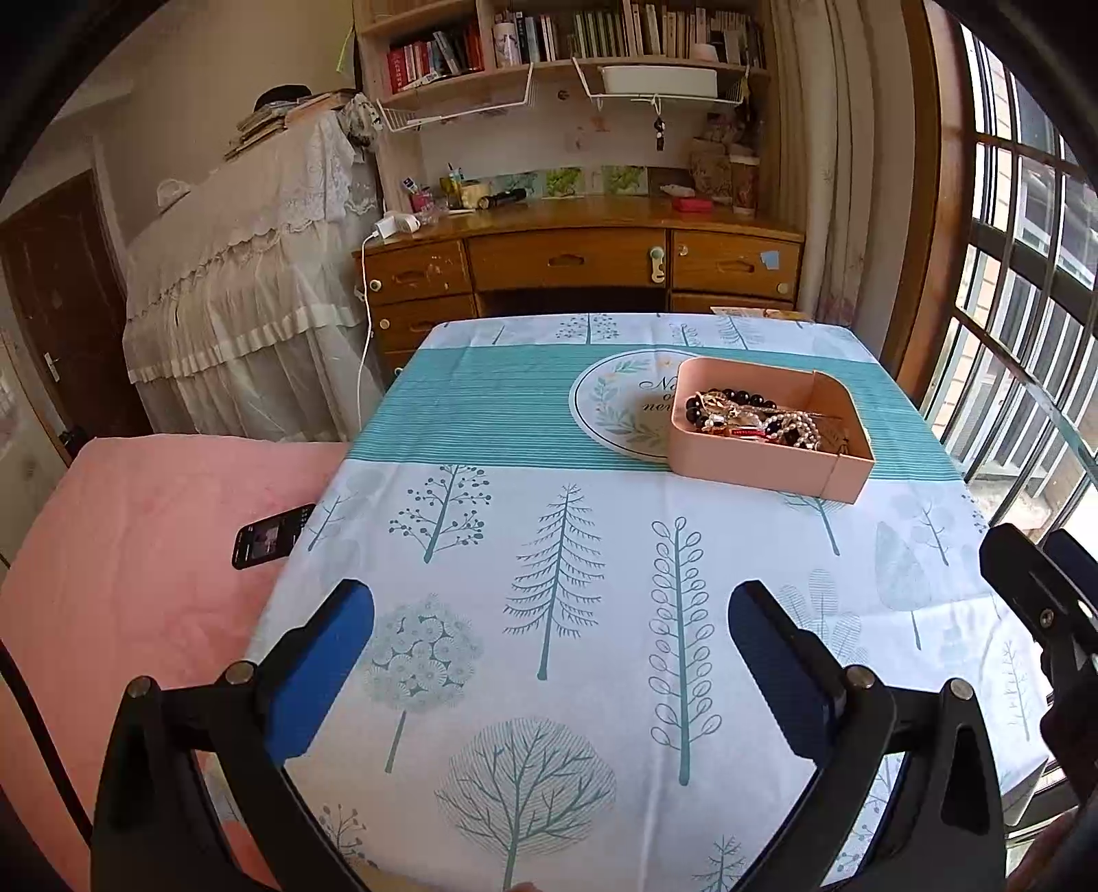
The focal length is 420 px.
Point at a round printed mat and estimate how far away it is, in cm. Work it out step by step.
Position in the image: (617, 405)
Edge pixels: (571, 384), (671, 407)
Span in pixels = sqrt((671 - 571)**2 + (407 - 384)**2) = 103 px
Actual span ~ 11.1 cm
Depth = focal length * actual span / span in pixels = 420 * 11.1 / 103 = 45.3 cm
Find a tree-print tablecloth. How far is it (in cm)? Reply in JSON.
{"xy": [550, 549], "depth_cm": 30.3}
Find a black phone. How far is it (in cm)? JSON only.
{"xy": [270, 535], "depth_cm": 52.1}
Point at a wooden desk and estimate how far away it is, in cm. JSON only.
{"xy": [582, 261], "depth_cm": 93.3}
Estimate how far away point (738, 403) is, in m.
0.393
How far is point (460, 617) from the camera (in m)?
0.268
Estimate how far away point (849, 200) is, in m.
0.630
